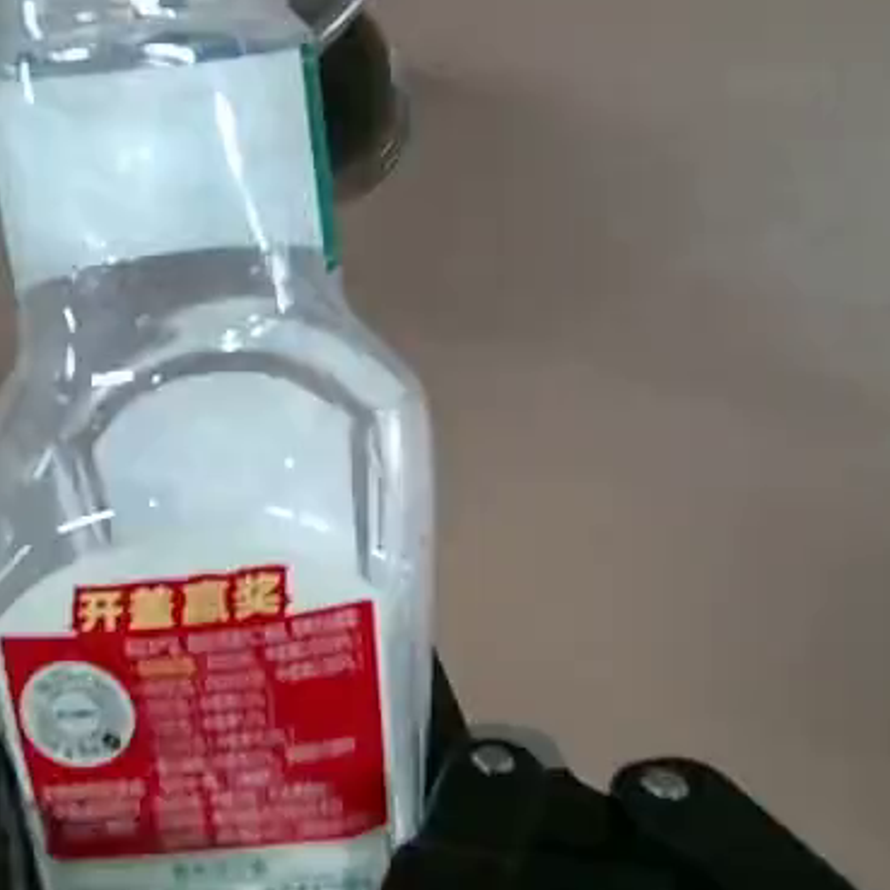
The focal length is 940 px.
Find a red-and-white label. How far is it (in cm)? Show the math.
Pixel: (198, 717)
Endpoints: (19, 727), (379, 697)
Span in the image = sqrt((379 - 19)^2 + (727 - 697)^2) = 361 px
Physical span: about 3.9 cm
Depth = focal length * physical span / span in the image = 940 * 3.9 / 361 = 10.2 cm
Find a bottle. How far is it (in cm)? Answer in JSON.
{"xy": [194, 502], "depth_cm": 9.8}
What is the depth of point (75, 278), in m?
0.104
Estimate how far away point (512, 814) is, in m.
0.096
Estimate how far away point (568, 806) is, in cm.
10.3
